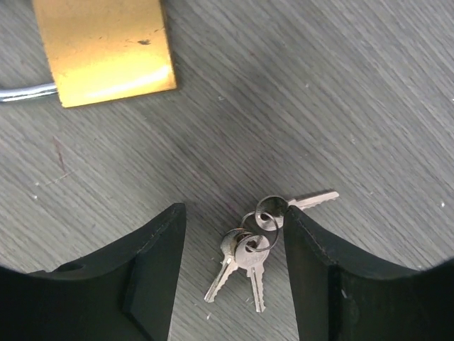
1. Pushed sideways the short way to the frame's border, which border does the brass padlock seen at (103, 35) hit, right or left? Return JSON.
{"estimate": "left"}
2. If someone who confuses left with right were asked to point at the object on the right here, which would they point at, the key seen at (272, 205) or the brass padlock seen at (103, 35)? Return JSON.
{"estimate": "the brass padlock"}
